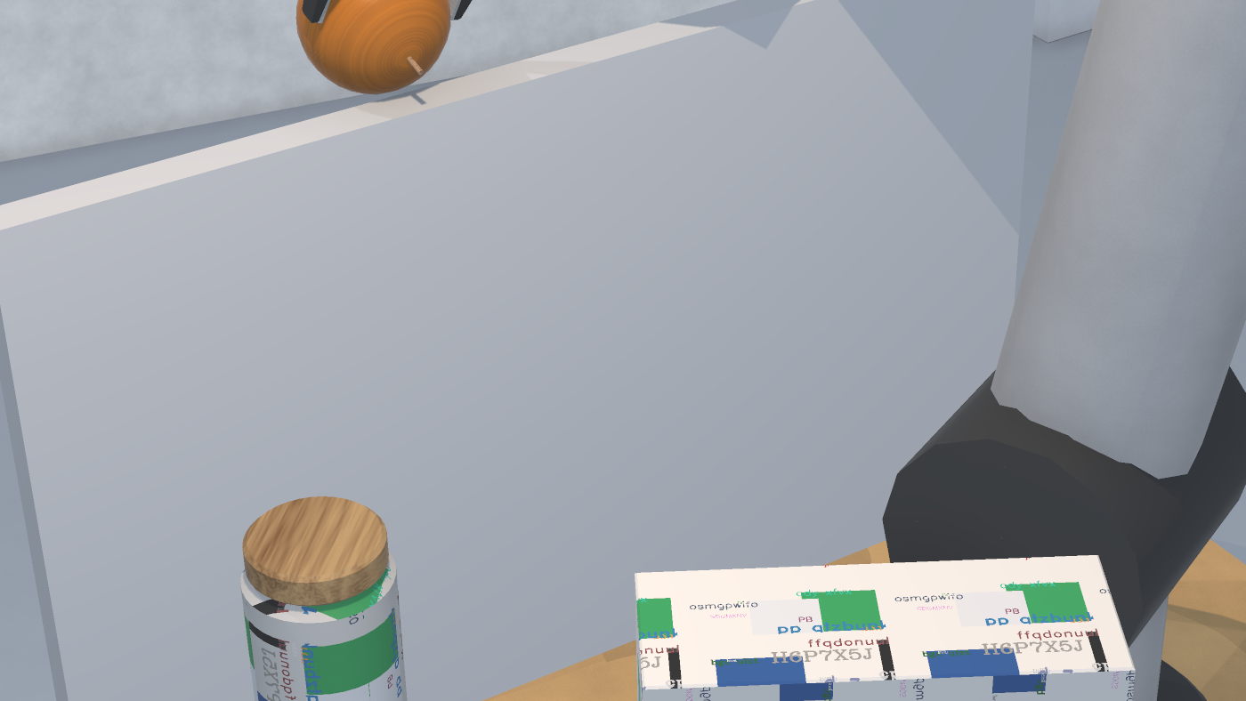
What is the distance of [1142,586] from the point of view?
0.971 m

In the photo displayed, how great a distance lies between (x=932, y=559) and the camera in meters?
1.019

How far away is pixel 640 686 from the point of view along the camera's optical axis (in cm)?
86.0

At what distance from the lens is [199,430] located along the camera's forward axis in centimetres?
113.7

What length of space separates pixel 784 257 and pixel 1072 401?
32.7 centimetres

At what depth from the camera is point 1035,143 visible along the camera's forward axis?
3535mm

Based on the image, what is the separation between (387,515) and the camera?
1.216m

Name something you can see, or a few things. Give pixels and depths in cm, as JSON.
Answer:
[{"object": "jar", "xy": [322, 604], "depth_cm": 102.6}]

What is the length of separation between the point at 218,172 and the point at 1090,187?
14.58 inches

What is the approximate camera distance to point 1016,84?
1.307 m

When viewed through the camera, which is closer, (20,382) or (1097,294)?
(1097,294)

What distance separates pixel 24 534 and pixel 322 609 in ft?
6.116

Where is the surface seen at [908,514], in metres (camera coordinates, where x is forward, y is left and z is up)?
(1.015, -0.111, -0.064)

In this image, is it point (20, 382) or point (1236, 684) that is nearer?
point (20, 382)

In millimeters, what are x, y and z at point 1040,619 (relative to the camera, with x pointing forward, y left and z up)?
(856, -138, -89)

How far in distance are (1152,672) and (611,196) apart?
0.331 metres

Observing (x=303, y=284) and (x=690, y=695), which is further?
(x=303, y=284)

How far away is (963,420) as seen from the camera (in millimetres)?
1003
